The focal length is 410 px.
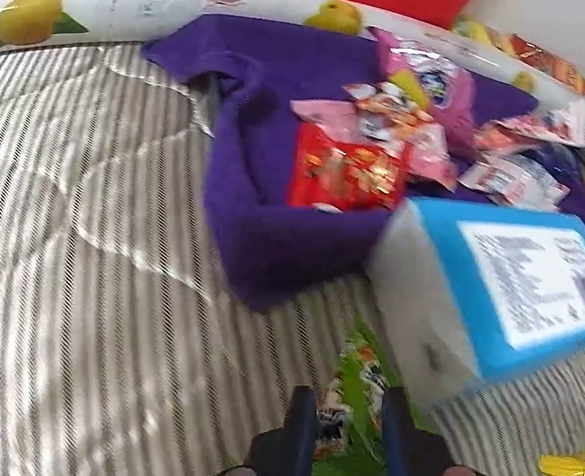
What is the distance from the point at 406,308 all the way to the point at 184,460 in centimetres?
11.9

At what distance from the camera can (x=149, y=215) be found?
204mm

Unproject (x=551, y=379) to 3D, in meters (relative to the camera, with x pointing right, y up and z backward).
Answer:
(0.169, -0.089, -0.217)

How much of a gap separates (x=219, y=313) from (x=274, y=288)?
0.029 m

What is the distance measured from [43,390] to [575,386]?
1.022 ft

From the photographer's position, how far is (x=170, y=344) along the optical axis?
168mm

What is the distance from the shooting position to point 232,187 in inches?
6.96

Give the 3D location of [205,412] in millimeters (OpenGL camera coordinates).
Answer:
(-37, -70, -155)

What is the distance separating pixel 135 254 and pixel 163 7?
0.642ft

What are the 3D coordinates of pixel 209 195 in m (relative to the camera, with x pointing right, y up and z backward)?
(-0.036, 0.019, -0.176)

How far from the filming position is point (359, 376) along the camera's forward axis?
146 mm

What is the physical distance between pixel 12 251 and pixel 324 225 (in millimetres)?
155

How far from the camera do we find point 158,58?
0.275 metres

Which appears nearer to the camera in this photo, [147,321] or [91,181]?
[147,321]

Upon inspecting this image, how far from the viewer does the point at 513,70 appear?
392 millimetres

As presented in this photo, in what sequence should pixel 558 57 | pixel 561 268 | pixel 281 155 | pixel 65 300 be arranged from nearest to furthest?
pixel 65 300 → pixel 561 268 → pixel 281 155 → pixel 558 57

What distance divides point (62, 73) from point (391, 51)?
23.8 cm

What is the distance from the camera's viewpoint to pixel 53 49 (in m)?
0.265

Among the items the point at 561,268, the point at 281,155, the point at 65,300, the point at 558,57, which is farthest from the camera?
the point at 558,57

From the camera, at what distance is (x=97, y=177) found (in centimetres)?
20.9

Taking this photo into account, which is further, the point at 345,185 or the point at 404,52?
the point at 404,52

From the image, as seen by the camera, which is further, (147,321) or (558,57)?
(558,57)

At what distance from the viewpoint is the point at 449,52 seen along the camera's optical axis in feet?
1.177
